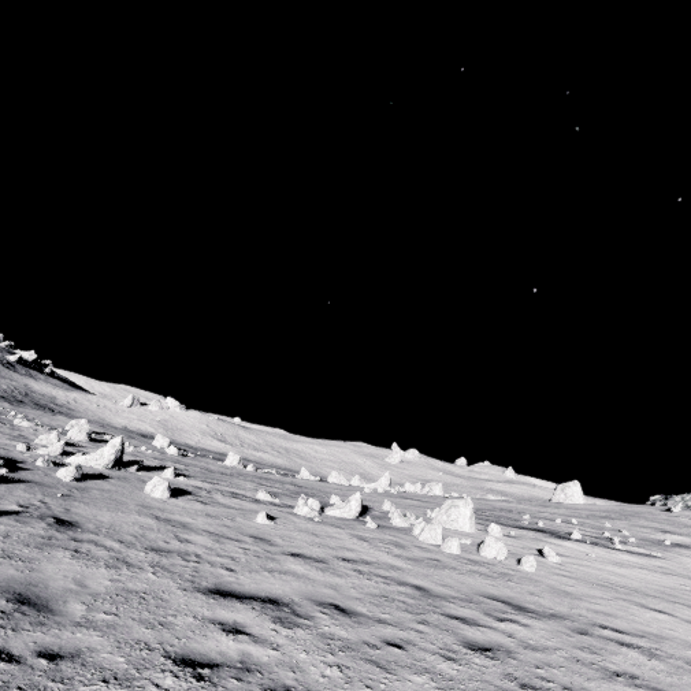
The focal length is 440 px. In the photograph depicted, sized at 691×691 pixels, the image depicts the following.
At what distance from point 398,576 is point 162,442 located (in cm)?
3317

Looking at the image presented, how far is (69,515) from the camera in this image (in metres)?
9.22

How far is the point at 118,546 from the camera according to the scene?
779 cm

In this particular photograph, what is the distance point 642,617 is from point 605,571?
4.37 m

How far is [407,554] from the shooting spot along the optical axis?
11302 mm

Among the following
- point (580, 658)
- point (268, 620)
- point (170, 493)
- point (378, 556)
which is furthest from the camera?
point (170, 493)

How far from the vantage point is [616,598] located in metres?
10.4

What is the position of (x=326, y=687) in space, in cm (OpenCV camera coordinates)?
(-21, 373, 449)

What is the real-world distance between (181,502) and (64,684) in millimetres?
9974

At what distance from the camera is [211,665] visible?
4.48 m

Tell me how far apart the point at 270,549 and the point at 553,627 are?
5.85m

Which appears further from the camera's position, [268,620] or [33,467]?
[33,467]

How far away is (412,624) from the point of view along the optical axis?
21.9ft

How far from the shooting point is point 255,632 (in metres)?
5.44

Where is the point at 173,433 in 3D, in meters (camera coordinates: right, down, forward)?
(-26.96, 14.18, 67.66)

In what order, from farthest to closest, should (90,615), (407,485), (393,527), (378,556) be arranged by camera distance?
(407,485) > (393,527) > (378,556) > (90,615)

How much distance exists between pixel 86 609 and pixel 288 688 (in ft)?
8.95

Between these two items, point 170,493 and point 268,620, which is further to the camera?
point 170,493

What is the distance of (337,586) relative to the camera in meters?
7.89

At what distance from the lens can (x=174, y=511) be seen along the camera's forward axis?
11.8 m

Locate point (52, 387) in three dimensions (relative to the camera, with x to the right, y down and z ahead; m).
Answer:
(-52.43, 8.17, 78.07)

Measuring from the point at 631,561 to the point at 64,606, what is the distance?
17839 millimetres

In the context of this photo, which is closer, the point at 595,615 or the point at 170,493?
the point at 595,615
